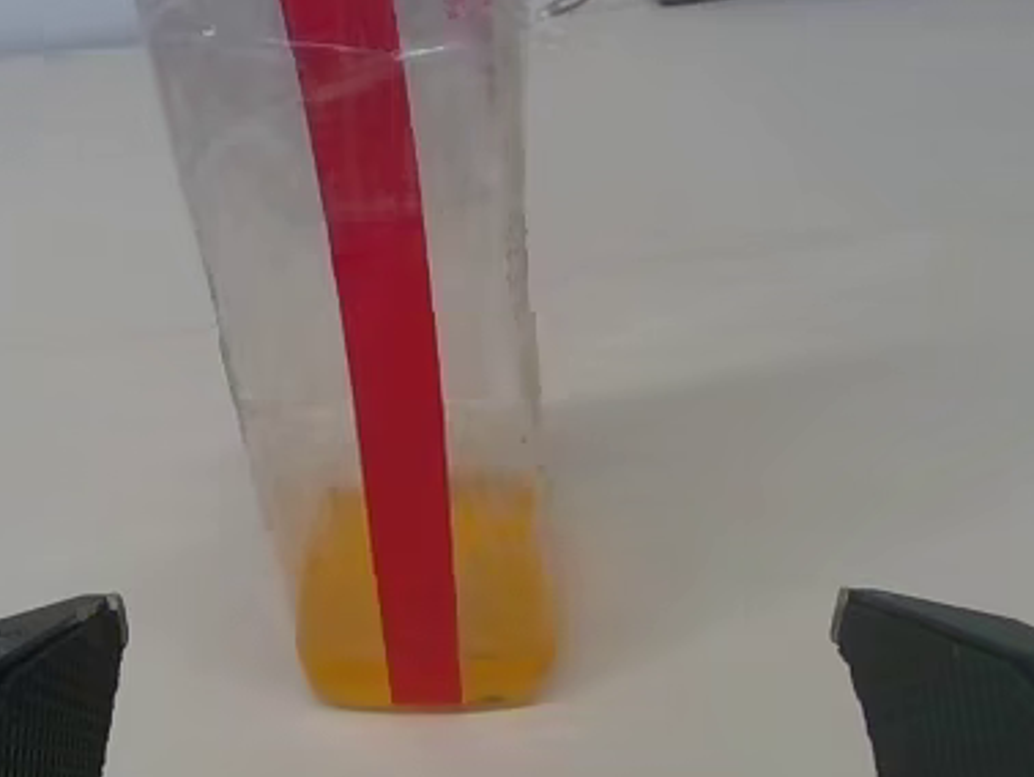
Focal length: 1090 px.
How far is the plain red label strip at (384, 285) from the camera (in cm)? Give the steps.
Actual span ≈ 1.2 cm
Endpoints: (336, 293), (431, 278)
Apparent span = √((431 - 336)² + (293 - 278)²) = 96 px
Depth = focal length · actual span / apparent span = 1090 · 1.2 / 96 = 13.6 cm
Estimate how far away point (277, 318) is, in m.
0.144
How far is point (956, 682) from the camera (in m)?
0.083
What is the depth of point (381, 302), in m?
0.140
